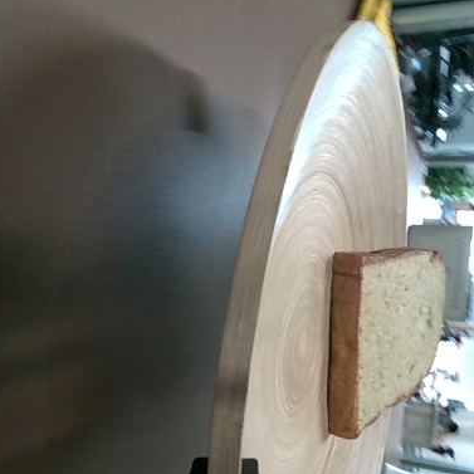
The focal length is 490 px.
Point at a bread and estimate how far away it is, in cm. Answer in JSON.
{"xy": [386, 309], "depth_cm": 30.3}
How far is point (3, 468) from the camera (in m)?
0.156
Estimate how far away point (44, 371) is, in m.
0.170
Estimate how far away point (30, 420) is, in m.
0.165
